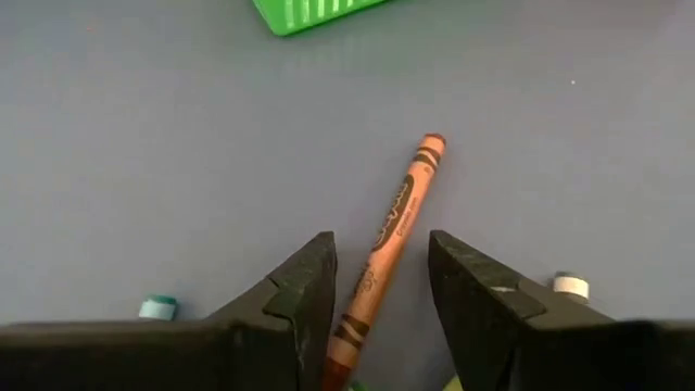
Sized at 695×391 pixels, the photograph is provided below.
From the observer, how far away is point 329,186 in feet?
0.393

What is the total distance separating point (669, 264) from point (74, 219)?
0.617ft

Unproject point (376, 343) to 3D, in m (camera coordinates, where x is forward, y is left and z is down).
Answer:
(0.098, -0.008, 0.042)

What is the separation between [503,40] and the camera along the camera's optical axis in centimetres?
15.2

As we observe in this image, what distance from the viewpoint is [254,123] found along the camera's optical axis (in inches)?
5.17

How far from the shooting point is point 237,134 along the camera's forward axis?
129 mm

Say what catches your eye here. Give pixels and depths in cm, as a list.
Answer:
- orange crayon (393, 217): 10.9 cm

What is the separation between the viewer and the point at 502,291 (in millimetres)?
69

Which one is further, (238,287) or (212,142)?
(212,142)

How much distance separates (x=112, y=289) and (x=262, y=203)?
0.050 m

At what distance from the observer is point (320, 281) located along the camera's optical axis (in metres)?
0.085

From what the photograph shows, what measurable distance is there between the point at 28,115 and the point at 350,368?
14.7cm

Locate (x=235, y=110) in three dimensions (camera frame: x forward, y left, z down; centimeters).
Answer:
(13.4, 4.2, -3.1)

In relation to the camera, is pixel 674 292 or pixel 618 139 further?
pixel 618 139

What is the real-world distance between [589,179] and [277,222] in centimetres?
10.7

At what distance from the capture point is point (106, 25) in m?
0.154

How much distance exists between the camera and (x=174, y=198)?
11.7cm

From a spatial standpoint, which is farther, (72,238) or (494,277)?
(72,238)
